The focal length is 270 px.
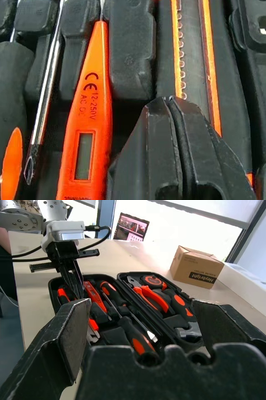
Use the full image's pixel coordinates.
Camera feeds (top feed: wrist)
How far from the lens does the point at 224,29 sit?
11.2 centimetres

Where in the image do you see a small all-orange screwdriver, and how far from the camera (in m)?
(87, 154), 0.099 m

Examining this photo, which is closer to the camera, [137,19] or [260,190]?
[260,190]

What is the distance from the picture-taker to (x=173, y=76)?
0.356ft

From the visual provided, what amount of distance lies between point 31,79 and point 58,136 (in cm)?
2.8

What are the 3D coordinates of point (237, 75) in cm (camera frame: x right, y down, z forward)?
(4.2, -1.0, 10.6)

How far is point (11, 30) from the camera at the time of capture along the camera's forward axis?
0.431 feet

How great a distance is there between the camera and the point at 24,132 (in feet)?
0.374

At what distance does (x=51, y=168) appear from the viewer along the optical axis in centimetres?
10.9

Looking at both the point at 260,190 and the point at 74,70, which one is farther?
the point at 74,70

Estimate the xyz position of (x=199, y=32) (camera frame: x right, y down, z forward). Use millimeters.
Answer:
(28, -28, 113)

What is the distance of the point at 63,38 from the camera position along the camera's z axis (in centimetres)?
12.5

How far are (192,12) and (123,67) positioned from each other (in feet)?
0.129

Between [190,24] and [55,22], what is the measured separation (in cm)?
6.2

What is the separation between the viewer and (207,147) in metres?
0.065

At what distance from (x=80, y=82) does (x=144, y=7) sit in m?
0.043

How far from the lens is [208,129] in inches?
2.90

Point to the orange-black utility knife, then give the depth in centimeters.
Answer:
(191,29), 11.4 centimeters

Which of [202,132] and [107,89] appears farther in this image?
[107,89]
